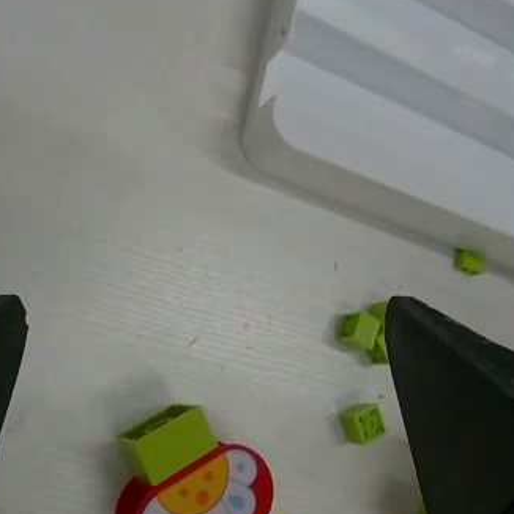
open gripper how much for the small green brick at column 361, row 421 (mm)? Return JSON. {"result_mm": 21}
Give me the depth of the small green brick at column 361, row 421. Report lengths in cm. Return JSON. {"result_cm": 30.7}
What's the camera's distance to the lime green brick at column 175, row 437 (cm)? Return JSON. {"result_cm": 24.9}
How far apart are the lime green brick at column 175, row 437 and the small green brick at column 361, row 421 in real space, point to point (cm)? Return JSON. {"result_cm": 10.5}
